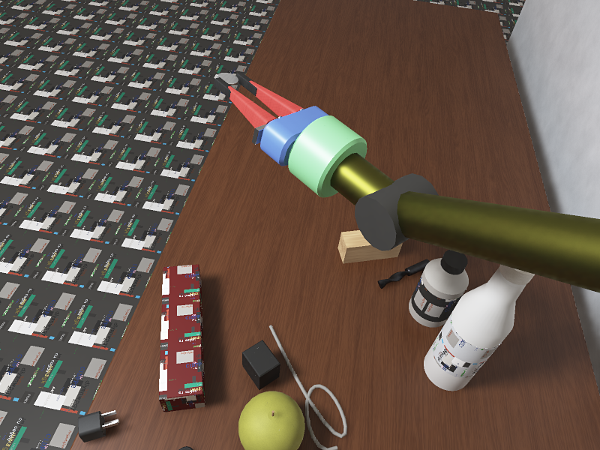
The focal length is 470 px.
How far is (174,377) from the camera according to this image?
53.6 centimetres

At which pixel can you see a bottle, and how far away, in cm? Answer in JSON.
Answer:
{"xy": [439, 289], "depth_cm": 59.2}

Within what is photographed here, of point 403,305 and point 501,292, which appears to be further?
point 403,305

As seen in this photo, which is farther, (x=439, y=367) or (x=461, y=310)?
(x=439, y=367)

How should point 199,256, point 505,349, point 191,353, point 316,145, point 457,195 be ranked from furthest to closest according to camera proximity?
point 457,195 → point 199,256 → point 505,349 → point 191,353 → point 316,145

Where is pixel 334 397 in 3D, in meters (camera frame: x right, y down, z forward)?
(0.042, 0.210, 0.571)

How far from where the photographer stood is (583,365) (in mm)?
631

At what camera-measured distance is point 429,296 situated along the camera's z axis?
2.002 feet

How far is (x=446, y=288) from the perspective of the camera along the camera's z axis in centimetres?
58.9

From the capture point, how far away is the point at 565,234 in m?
0.280

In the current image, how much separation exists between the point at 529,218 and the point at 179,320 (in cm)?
42.7

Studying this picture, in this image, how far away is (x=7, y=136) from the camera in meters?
1.790

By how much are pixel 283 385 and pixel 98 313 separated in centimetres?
92.3

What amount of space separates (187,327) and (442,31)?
1.072m

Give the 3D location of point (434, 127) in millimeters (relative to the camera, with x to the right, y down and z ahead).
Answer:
(277, -202, 968)

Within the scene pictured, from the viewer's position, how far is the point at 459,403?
583 mm

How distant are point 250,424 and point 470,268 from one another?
0.419m

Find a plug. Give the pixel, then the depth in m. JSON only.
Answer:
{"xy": [94, 425], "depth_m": 0.509}

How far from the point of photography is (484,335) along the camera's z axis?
19.30 inches

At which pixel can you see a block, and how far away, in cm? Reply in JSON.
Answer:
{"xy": [261, 364], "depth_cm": 55.5}
